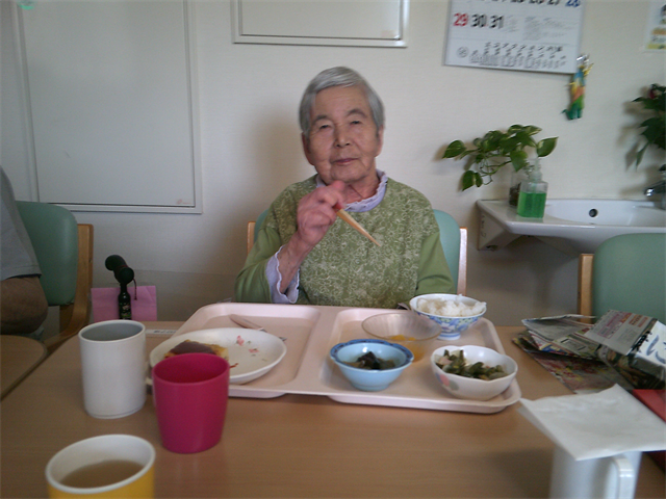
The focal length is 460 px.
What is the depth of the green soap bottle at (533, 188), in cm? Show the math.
Edges: (537, 158), (529, 218)
Real span ≈ 24.5 cm
Apparent span = √((537 − 529)² + (218 − 158)²) = 61 px
Depth = focal length × real span / apparent span = 460 × 24.5 / 61 = 184.8 cm
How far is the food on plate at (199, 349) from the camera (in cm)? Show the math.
Edges: (165, 354), (227, 355)
Real span ≈ 10.1 cm
Apparent span = √((227 − 165)² + (355 − 354)²) = 62 px
Depth = focal length × real span / apparent span = 460 × 10.1 / 62 = 74.9 cm
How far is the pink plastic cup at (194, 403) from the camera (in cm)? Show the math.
Edges: (191, 353), (191, 453)
Real span ≈ 12.8 cm
Apparent span = 453 − 353 = 100 px
Depth = focal length × real span / apparent span = 460 × 12.8 / 100 = 58.9 cm
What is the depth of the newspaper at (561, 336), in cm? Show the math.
Edges: (527, 335), (600, 345)
Real span ≈ 15.4 cm
Apparent span = √((600 − 527)² + (345 − 335)²) = 74 px
Depth = focal length × real span / apparent span = 460 × 15.4 / 74 = 95.7 cm
